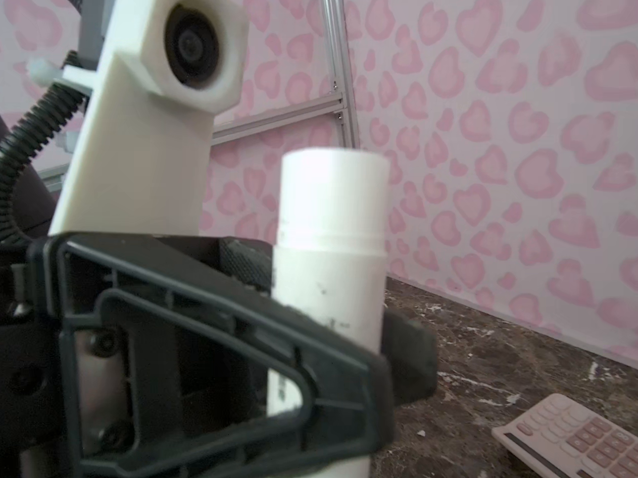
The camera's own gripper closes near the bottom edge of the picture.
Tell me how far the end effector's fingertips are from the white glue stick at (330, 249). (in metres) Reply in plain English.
The distance from the fingertips to the white glue stick at (330, 249) is 0.063m.

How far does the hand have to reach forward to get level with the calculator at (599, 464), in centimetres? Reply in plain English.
For the fingertips to be even with the calculator at (599, 464), the arm must advance 17.9cm.

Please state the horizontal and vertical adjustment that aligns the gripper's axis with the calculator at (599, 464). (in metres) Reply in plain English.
In the gripper frame, pointing the fingers straight at the calculator at (599, 464) calls for a shift of 0.319m right and 0.249m down.

